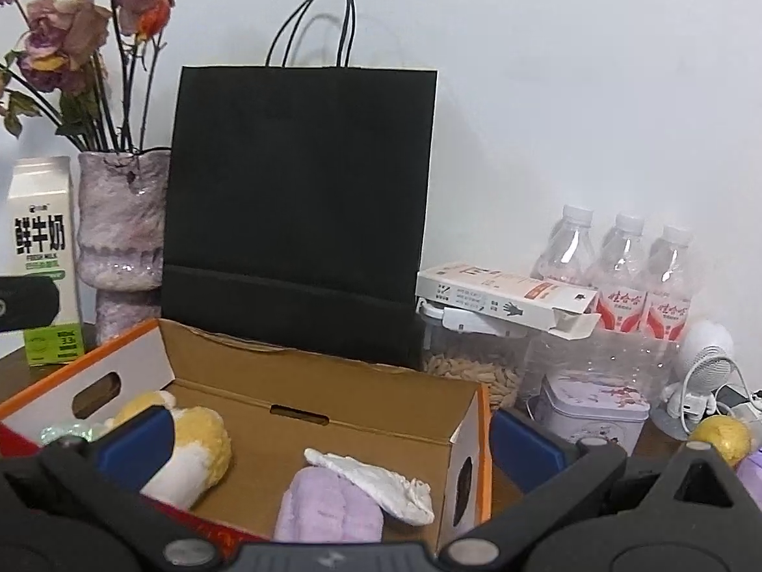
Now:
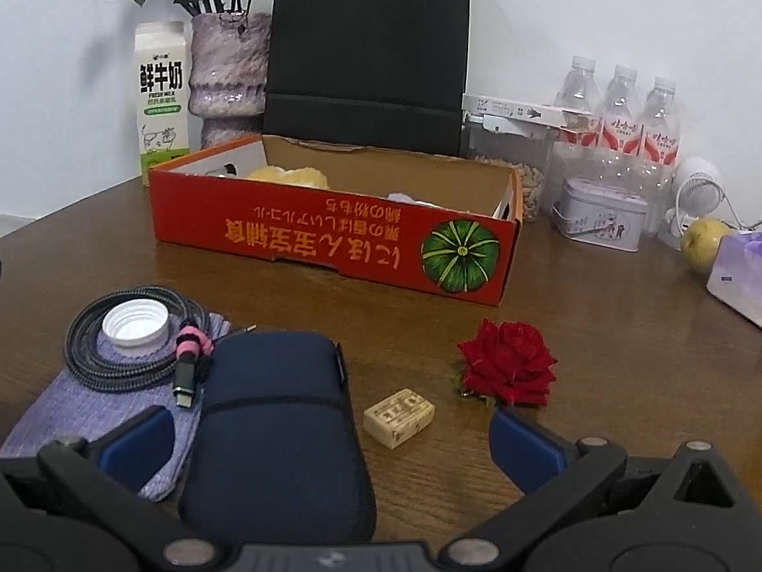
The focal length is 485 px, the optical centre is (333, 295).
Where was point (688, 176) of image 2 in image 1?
[697, 352]
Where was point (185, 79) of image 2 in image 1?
[70, 236]
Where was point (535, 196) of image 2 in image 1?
[507, 404]
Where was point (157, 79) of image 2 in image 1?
[35, 238]
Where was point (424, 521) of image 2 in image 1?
out of view
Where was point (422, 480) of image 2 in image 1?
out of view
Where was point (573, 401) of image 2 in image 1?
out of view
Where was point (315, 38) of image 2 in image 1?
[222, 192]
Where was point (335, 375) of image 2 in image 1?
out of view
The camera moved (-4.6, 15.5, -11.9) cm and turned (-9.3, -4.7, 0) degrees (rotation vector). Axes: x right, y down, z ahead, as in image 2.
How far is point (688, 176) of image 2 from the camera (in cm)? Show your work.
In image 1: (697, 352)
Lens distortion: too large to triangulate
Depth by eye ≈ 50.3 cm
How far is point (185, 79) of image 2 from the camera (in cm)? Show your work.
In image 1: (70, 236)
Lens distortion: too large to triangulate
Depth by eye ≈ 58.9 cm
